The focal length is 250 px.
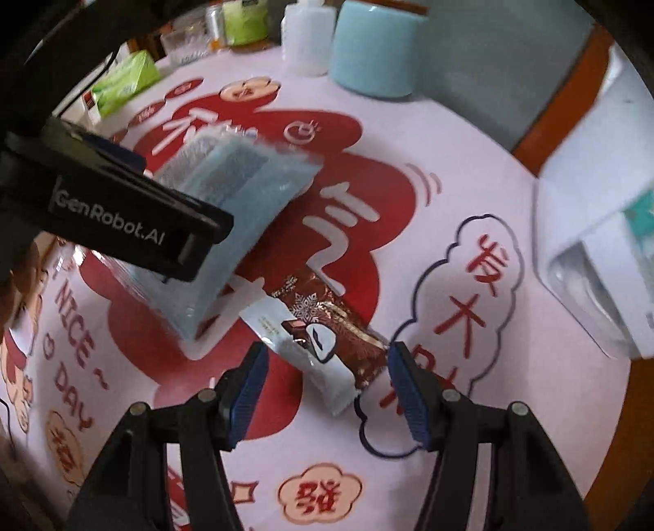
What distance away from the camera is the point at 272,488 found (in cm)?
11.3

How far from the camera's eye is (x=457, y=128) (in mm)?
228

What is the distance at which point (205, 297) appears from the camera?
13.4 centimetres

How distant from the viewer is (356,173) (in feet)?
0.62

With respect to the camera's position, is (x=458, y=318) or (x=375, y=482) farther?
(x=458, y=318)

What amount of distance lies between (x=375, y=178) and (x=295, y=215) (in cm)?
7.3

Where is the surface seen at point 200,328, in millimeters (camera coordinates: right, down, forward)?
(-81, 30, 142)

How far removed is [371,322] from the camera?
0.15 m

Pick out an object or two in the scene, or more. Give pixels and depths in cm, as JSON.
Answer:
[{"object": "chocolate bar", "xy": [323, 327], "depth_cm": 14.6}]

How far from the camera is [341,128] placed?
20.7 centimetres

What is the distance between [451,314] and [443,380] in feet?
0.15

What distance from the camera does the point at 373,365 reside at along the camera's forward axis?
14.0cm

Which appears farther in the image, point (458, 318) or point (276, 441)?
point (458, 318)

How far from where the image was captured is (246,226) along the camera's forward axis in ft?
0.47

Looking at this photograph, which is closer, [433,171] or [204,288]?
[204,288]

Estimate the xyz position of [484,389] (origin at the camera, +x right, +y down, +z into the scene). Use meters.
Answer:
(0.111, 0.077, 0.139)

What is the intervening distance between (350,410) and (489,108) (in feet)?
1.35

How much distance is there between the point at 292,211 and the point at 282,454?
0.530 ft
